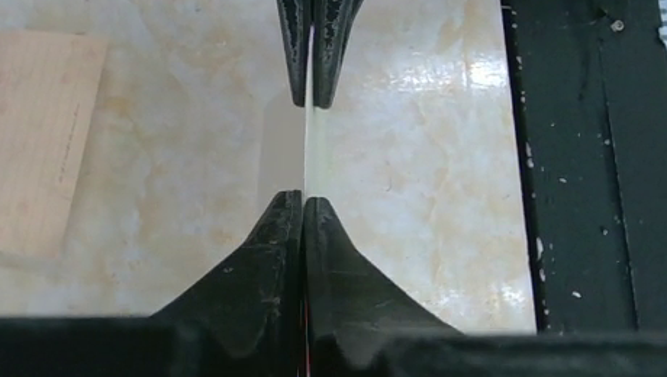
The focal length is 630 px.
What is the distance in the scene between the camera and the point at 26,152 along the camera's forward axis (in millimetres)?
374

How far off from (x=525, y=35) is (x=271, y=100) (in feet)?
0.629

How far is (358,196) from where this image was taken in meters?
0.430

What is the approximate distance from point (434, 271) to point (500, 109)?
0.125 m

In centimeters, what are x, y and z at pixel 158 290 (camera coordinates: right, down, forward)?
(-11.3, 6.6, 40.6)

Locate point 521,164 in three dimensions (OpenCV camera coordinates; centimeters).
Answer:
(13.3, -1.8, 45.3)

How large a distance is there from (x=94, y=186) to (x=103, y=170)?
12 millimetres

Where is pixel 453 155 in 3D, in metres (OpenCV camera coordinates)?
(0.083, -0.023, 0.442)

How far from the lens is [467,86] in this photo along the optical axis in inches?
17.68

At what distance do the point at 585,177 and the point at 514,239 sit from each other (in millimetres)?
69

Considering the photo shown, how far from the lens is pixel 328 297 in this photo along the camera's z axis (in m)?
0.087

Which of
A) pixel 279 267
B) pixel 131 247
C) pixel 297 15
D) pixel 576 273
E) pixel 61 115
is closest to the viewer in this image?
pixel 279 267

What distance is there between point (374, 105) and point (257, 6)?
0.109 meters

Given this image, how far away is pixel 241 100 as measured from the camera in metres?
0.426

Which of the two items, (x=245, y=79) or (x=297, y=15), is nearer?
(x=297, y=15)

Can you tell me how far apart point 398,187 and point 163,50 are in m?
0.188

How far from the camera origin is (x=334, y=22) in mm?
163

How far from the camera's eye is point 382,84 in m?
0.441

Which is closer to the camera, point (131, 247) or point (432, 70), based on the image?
point (131, 247)

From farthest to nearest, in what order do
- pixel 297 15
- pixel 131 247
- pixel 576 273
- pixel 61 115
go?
pixel 576 273
pixel 131 247
pixel 61 115
pixel 297 15

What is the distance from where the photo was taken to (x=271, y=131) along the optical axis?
0.427 metres

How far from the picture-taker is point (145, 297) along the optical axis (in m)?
0.405

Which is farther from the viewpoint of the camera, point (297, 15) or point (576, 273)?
point (576, 273)
